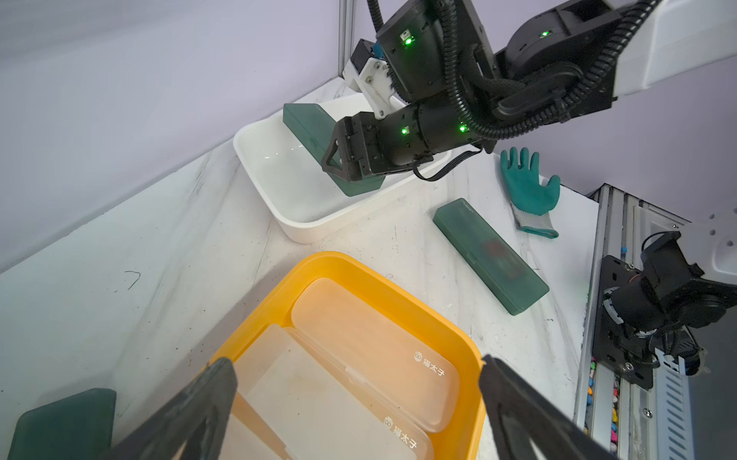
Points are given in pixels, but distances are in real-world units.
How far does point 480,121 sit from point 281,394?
0.991ft

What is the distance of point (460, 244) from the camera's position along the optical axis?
43.4 centimetres

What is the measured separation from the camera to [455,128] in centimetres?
23.2

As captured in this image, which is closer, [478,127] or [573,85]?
[573,85]

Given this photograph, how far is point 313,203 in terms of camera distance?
0.47 m

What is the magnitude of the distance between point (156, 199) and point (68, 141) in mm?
122

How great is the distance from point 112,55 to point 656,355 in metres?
0.86

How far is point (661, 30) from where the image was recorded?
156mm

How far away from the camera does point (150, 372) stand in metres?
0.30

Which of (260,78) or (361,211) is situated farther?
(260,78)

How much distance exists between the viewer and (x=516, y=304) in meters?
0.38

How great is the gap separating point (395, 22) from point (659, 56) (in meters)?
0.17

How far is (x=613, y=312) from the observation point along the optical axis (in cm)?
39.0

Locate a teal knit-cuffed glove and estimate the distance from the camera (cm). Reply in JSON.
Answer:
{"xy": [527, 183], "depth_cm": 54.3}

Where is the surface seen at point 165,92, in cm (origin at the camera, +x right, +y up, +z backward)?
(-33.3, 21.2, -43.7)

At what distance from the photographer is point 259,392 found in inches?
10.19

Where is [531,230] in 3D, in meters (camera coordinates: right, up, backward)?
(0.316, -0.008, -0.485)

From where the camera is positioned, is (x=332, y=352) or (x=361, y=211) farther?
(x=361, y=211)
